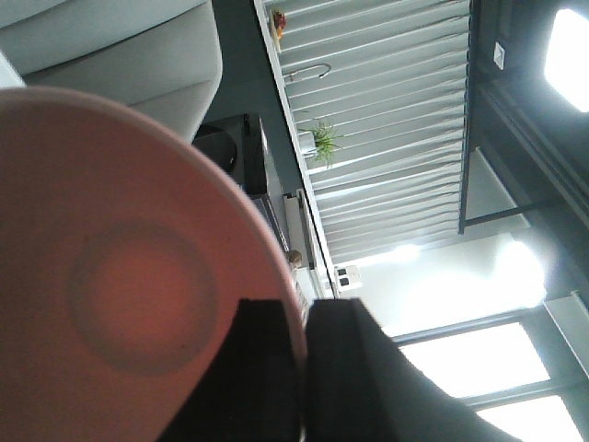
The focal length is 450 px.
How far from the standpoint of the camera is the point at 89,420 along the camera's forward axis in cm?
16.4

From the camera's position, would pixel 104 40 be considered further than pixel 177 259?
Yes

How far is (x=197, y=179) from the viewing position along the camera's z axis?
0.436 ft

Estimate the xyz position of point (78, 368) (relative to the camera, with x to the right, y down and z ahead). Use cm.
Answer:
(-7.9, 5.9, 17.0)

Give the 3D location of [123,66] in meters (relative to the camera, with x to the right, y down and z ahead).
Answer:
(-0.368, -0.314, 0.999)

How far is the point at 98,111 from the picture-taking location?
0.12 metres

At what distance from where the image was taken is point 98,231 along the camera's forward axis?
16.2 cm

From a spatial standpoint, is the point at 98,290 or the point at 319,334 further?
the point at 98,290

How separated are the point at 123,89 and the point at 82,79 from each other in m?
0.09

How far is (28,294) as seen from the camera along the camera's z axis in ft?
0.54

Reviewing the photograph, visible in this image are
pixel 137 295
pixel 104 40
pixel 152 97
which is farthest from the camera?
pixel 152 97

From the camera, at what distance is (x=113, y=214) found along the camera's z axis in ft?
0.52

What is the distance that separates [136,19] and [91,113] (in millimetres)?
958

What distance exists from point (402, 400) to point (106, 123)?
104 millimetres

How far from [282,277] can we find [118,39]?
1.02 m

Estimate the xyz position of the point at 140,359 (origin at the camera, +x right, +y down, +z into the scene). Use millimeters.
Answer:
(-56, 56, 170)

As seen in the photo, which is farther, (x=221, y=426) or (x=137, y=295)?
(x=137, y=295)

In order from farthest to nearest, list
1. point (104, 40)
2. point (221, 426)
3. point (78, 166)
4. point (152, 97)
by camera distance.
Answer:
point (152, 97) → point (104, 40) → point (78, 166) → point (221, 426)

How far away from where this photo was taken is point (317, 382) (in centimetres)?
9.1

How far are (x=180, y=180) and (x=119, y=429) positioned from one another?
3.70 inches

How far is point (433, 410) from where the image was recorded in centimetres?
7.8

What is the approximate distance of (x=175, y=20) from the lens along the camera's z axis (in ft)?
3.32

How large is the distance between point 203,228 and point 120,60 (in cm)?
97.1
